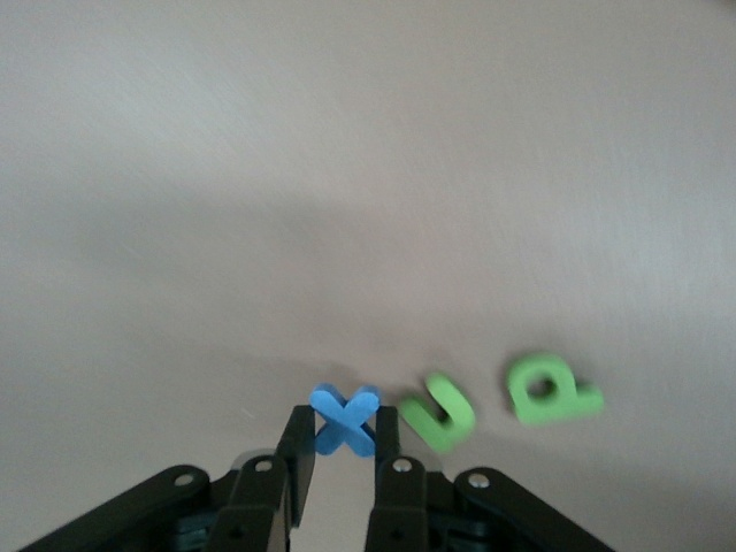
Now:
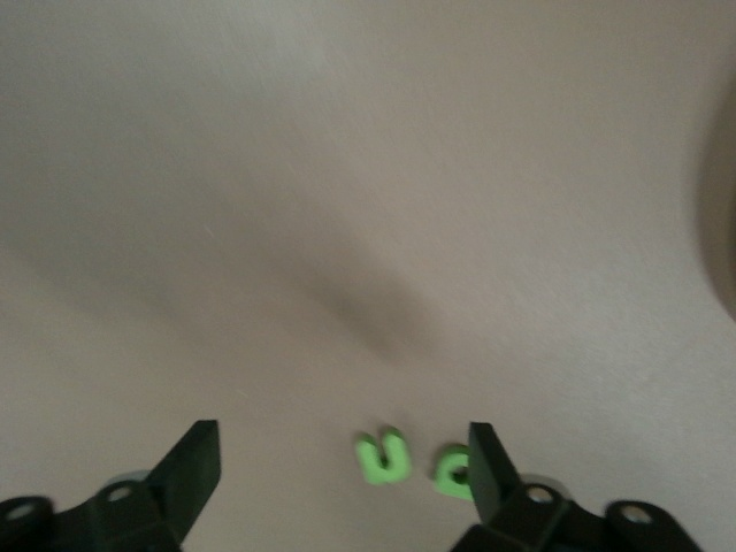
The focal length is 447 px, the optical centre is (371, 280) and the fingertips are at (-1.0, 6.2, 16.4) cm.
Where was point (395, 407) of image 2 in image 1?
[423, 345]
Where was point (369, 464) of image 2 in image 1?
[427, 428]
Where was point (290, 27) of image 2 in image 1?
out of view
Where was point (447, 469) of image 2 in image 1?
[522, 391]
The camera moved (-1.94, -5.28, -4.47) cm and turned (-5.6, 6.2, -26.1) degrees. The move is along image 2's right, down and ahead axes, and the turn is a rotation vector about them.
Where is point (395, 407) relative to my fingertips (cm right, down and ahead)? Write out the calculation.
Match in image 1: (423, 345)
Lens distortion: small
Without the rotation = (423, 345) rotated by (5.6, -6.2, 26.1) degrees = (352, 307)
Shift in y = 307 − 407 = -100 px
Pixels from centre = 307 − 280 = 27 px
Depth = (focal length × move down − pixels from centre × move ahead) ÷ shift = (447 × (-5.28) − 27 × (-4.47)) ÷ (-100) = (-2360.16 − (-120.69)) ÷ (-100) = -2239.47 ÷ (-100) = 22.4 cm
Right of the camera = (x − centre x) × depth ÷ focal length = (395 − 371) × 22.4 ÷ 447 = 1.2 cm
Down from the camera = (y − centre y) × depth ÷ focal length = (407 − 280) × 22.4 ÷ 447 = 6.4 cm
From the fingertips = (right, down, depth) − fingertips = (1.2, 6.4, 22.4) − (-1.0, 6.2, 16.4) = (2.2, 0.2, 6.0) cm
Between the fingers? no
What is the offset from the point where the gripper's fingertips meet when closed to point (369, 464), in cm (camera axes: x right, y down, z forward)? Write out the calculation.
Match in image 1: (427, 428)
Lens distortion: small
Without the rotation = (427, 428) rotated by (5.6, -6.2, 26.1) degrees = (320, 381)
Shift in y = 381 − 464 = -83 px
Pixels from centre = 381 − 280 = 101 px
Depth = (focal length × move down − pixels from centre × move ahead) ÷ shift = (447 × (-5.28) − 101 × (-4.47)) ÷ (-83) = (-2360.16 − (-451.47)) ÷ (-83) = -1908.69 ÷ (-83) = 23.0 cm
Right of the camera = (x − centre x) × depth ÷ focal length = (369 − 371) × 23.0 ÷ 447 = -0.1 cm
Down from the camera = (y − centre y) × depth ÷ focal length = (464 − 280) × 23.0 ÷ 447 = 9.5 cm
From the fingertips = (right, down, depth) − fingertips = (-0.1, 9.5, 23.0) − (-1.0, 6.2, 16.4) = (0.9, 3.3, 6.6) cm
Between the fingers? no
